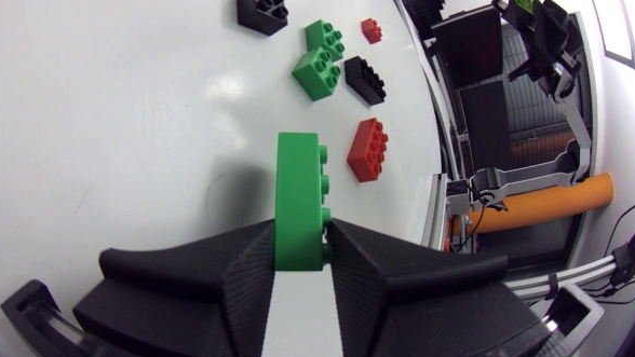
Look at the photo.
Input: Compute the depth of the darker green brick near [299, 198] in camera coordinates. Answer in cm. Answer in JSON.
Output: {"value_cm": 10.8}
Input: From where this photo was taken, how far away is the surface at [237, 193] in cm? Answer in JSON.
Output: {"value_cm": 12.6}
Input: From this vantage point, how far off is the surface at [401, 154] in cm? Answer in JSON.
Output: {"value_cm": 37.5}
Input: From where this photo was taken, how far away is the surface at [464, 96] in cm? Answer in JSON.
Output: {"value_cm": 149.8}
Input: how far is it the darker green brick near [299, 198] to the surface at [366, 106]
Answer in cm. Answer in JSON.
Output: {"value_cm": 21.3}
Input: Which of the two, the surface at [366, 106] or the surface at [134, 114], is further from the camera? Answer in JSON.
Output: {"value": "surface at [366, 106]"}
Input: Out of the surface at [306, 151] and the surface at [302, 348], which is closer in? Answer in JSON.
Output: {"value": "surface at [306, 151]"}
